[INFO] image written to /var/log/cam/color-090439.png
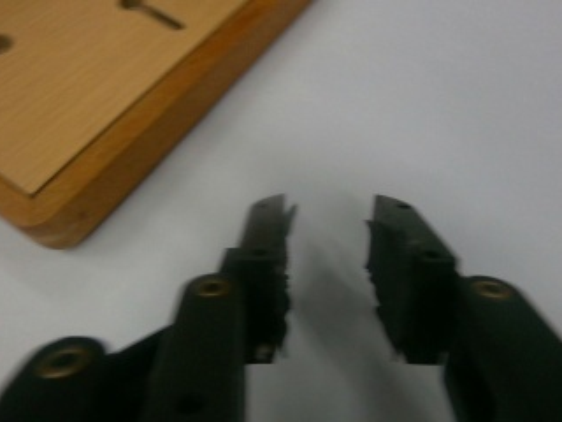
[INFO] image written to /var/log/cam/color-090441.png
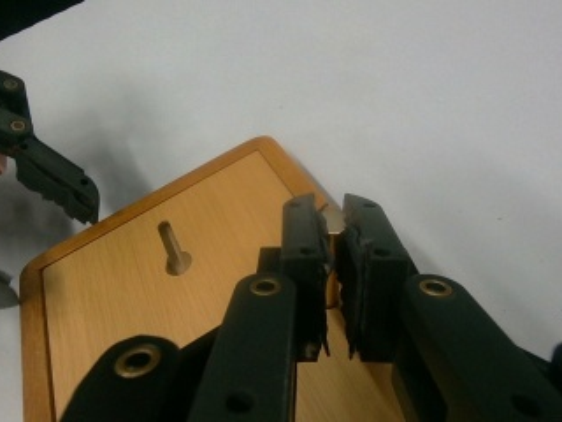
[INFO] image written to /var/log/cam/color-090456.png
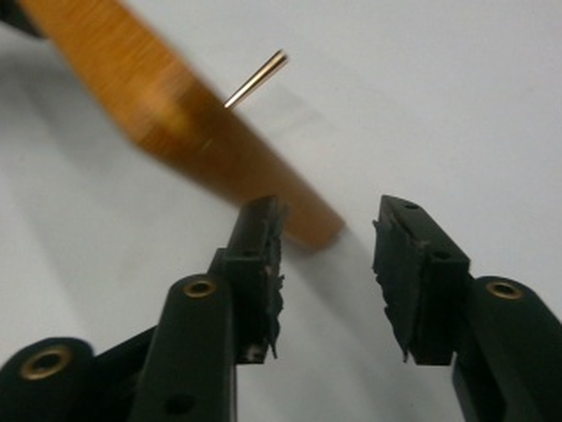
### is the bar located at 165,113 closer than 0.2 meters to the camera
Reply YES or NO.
YES

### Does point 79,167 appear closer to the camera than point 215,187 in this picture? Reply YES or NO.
NO

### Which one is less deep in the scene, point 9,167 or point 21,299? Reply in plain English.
That would be point 21,299.

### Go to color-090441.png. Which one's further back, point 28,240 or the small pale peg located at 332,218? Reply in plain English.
Probably point 28,240.

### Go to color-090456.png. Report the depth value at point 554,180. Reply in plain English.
Roughly 0.194 meters.

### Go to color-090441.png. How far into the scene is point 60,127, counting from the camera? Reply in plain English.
The depth is 0.263 meters.

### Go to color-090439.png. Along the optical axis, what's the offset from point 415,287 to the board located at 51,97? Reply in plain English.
The gap is 0.054 meters.

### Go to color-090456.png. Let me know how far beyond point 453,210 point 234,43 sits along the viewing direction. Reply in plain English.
Around 0.087 meters, I think.

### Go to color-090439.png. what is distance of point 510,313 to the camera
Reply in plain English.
The camera is 0.062 meters from point 510,313.

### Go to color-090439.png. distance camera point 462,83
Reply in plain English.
I'd say 0.159 meters.

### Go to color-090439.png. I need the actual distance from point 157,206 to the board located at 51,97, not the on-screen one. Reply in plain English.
Estimated: 0.049 meters.

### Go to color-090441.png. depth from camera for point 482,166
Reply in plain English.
Maybe 0.156 meters.

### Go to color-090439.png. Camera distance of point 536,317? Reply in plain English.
It's about 0.061 meters away.

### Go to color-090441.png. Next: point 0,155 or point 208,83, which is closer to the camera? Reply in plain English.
I'd say point 0,155.

